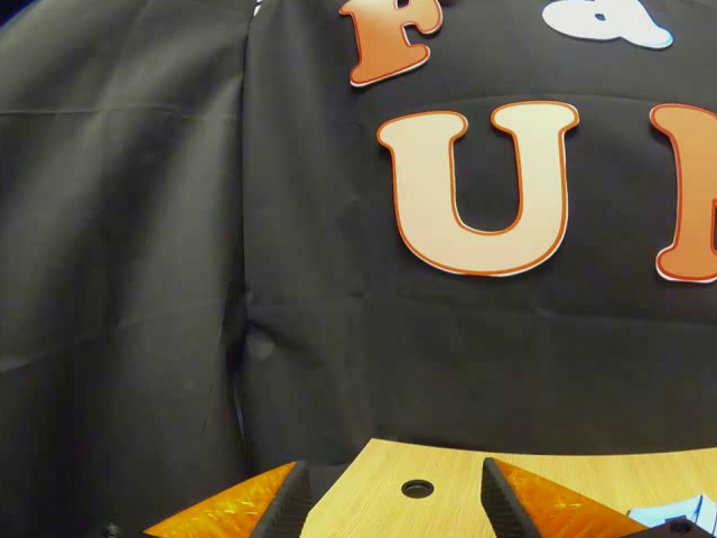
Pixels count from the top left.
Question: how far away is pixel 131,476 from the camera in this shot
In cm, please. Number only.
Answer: 43.4

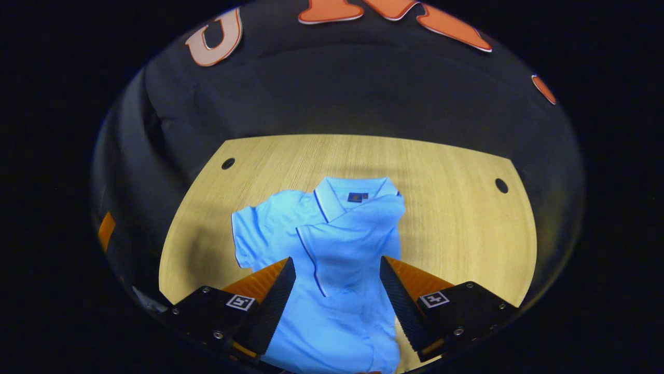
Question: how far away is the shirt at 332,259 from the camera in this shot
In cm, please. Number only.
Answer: 26.6

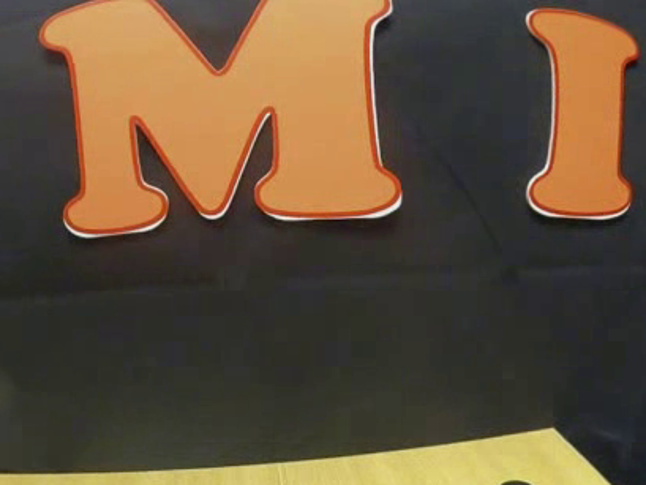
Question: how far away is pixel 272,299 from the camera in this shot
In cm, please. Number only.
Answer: 56.4

